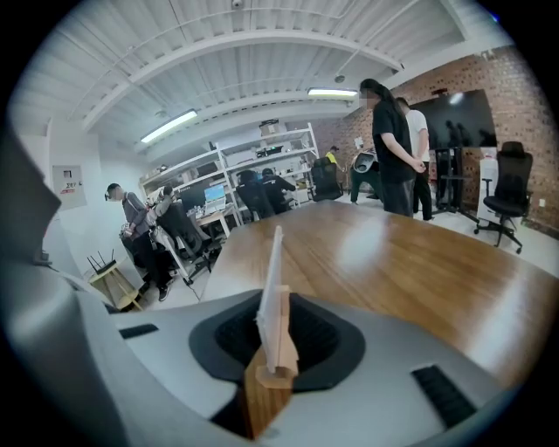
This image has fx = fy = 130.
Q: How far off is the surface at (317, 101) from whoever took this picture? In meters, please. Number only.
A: 2.789
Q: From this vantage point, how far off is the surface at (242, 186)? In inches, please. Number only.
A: 59.7
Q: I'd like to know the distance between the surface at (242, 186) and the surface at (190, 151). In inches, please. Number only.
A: 117.6
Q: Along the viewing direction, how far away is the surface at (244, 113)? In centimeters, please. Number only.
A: 257.4
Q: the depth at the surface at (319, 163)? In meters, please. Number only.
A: 2.400
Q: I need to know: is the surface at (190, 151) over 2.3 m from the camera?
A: Yes
